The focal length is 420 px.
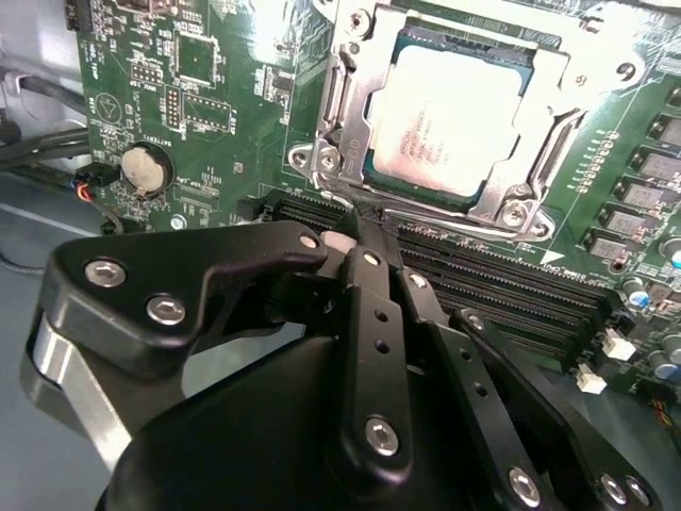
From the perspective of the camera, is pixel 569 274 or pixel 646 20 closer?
pixel 646 20

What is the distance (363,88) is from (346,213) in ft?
0.143

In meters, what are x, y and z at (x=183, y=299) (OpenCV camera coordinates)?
(-0.027, 0.008, 0.073)

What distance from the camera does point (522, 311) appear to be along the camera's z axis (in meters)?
0.173

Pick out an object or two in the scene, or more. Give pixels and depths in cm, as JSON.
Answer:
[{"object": "lowered cpu cover", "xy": [555, 112], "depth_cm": 13.2}]

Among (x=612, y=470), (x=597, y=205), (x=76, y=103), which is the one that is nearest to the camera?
(x=612, y=470)

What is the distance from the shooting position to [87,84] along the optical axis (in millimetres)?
171

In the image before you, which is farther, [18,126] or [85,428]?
[18,126]

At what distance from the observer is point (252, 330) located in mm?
105

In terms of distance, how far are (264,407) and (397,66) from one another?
110mm

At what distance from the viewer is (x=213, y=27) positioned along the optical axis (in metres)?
0.147

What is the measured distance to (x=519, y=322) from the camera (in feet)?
0.571

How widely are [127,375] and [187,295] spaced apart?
0.052ft

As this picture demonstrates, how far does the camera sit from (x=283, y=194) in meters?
0.172

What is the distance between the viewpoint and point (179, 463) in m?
0.053

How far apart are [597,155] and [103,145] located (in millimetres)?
195

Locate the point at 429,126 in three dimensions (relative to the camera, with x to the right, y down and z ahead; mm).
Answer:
(30, -42, 139)

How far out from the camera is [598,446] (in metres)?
0.087
